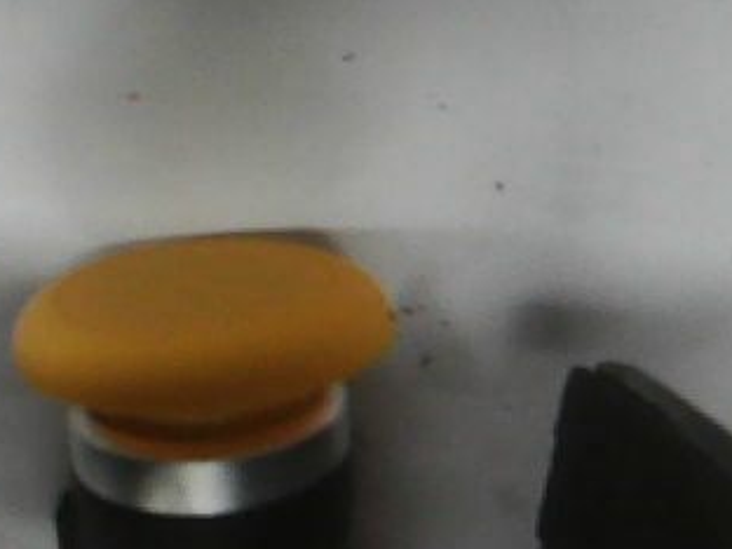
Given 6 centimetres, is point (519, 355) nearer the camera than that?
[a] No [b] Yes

[a]

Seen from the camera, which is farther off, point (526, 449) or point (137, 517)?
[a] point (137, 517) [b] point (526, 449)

[b]

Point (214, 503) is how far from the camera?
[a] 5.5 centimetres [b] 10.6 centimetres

[b]

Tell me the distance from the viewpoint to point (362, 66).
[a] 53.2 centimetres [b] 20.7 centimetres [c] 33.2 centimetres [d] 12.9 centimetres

[d]

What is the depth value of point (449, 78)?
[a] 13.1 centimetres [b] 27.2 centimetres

[a]

